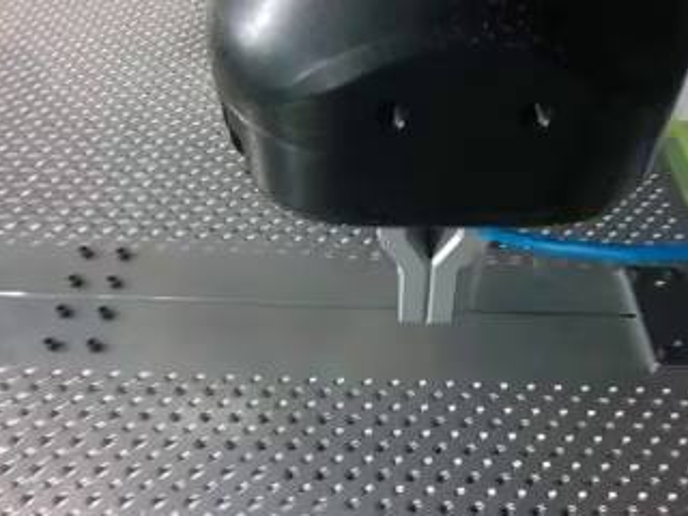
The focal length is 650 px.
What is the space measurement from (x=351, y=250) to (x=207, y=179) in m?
0.16

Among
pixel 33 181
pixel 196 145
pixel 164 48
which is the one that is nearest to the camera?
pixel 33 181

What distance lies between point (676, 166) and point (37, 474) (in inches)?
24.08

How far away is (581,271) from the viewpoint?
0.55 metres

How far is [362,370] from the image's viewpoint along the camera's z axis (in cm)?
47.7

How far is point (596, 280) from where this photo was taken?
53.9 cm

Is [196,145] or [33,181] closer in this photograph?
[33,181]

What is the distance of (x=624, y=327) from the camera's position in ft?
1.66

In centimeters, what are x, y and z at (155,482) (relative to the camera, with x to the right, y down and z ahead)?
(-11.9, 14.3, 42.0)

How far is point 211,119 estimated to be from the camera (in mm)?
672

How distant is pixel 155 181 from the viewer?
0.61m

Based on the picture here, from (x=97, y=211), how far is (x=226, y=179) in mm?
114

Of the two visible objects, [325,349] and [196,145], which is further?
[196,145]

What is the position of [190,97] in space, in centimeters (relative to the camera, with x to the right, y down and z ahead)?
(-15.9, -16.6, 69.5)

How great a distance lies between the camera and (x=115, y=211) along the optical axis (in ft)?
1.91

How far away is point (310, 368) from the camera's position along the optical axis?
478mm

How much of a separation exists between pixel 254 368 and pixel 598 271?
0.975 ft

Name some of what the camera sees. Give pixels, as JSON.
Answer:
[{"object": "cable", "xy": [643, 250]}]
